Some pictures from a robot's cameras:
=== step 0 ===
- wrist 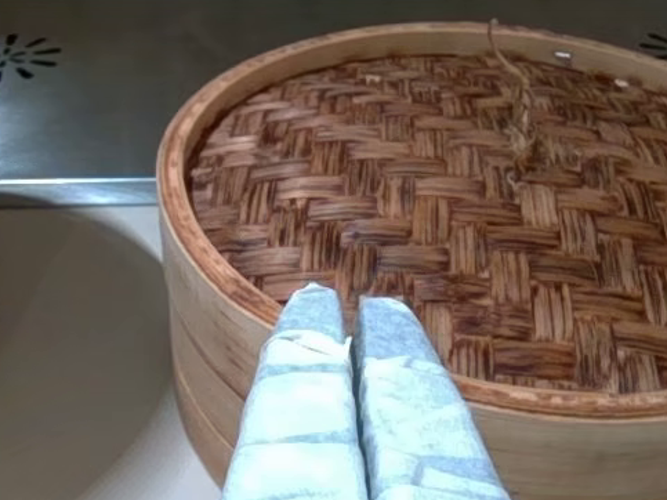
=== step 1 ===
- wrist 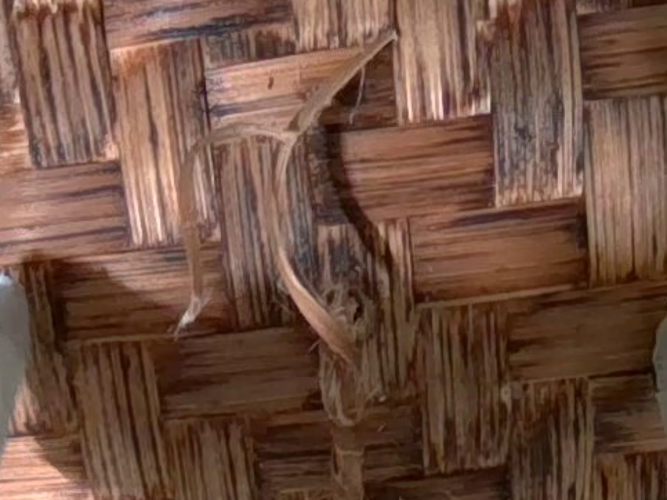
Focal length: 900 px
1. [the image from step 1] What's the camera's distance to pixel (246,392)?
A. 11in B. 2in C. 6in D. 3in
C
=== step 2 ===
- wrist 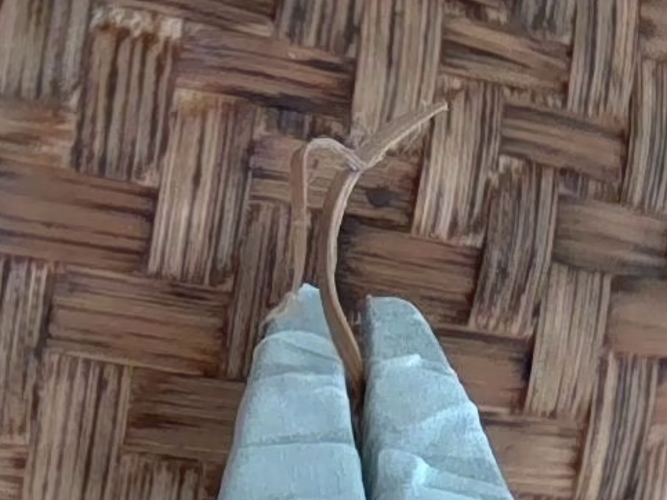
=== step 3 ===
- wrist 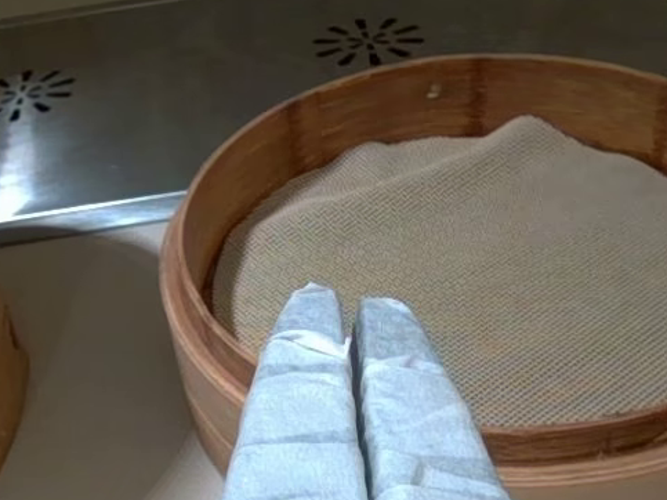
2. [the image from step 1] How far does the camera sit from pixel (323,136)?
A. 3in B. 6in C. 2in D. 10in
B
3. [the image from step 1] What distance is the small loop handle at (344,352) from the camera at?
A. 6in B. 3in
A
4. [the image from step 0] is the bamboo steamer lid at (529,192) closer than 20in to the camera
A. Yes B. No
A
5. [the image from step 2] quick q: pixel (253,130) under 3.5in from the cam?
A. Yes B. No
B
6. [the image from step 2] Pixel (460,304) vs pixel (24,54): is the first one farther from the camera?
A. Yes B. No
A
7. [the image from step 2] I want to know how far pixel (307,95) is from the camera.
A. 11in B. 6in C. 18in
B
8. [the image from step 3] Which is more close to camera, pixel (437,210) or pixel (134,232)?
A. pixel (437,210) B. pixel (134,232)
A
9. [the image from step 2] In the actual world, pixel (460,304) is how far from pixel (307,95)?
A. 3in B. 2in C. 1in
B
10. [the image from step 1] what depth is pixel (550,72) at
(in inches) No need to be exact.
6in
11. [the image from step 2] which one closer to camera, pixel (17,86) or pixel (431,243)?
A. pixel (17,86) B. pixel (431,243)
A
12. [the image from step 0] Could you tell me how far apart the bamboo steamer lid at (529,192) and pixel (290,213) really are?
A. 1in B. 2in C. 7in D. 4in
D
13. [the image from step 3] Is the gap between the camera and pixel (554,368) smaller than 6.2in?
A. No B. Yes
A
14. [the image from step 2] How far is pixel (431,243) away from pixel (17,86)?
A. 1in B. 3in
B
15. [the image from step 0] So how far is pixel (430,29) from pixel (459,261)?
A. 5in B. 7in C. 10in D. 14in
B
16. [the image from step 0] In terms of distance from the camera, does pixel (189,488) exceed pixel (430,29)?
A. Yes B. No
B
